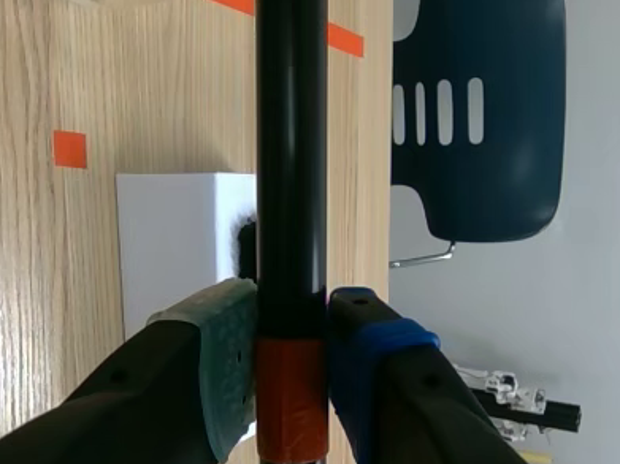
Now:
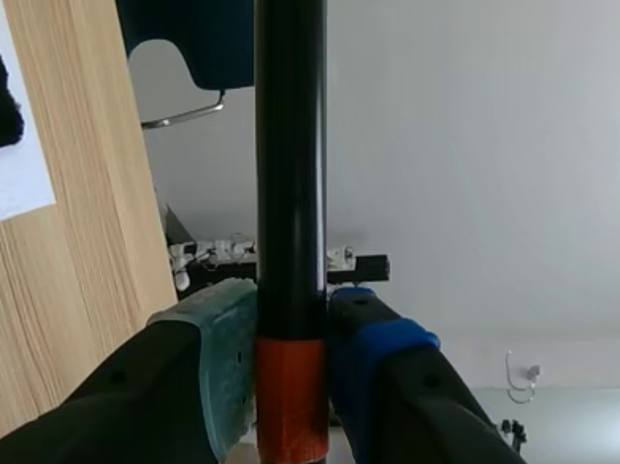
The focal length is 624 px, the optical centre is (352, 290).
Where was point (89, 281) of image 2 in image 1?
hidden
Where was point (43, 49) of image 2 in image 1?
[329, 236]
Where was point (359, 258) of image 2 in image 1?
[549, 403]
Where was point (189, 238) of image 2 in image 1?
hidden
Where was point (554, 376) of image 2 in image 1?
out of view
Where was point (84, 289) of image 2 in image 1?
hidden
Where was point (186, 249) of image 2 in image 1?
hidden
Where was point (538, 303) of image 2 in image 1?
out of view
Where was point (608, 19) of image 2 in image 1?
out of view
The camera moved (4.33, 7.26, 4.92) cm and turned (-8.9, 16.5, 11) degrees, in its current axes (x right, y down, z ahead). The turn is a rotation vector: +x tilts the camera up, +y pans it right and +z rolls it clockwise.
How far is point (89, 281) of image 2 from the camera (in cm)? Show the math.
In image 1: hidden, so can't triangulate
Estimated depth ~ 53.0 cm
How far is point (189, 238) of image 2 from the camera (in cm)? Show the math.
In image 1: hidden, so can't triangulate
Estimated depth ~ 212.0 cm
